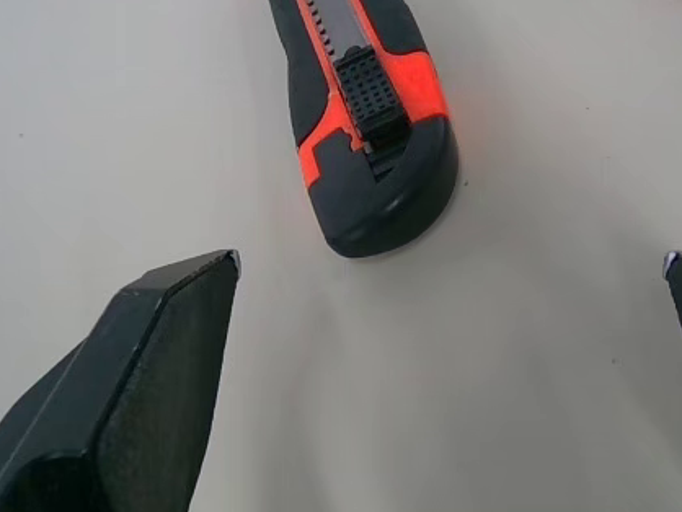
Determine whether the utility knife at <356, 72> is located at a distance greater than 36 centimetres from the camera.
No.
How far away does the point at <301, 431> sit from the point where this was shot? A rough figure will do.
Around 13 centimetres.
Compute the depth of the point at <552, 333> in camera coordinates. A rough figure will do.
Around 12 centimetres.
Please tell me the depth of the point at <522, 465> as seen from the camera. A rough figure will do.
Around 11 centimetres.
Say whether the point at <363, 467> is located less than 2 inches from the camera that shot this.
No.
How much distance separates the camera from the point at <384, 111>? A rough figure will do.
Around 14 centimetres.
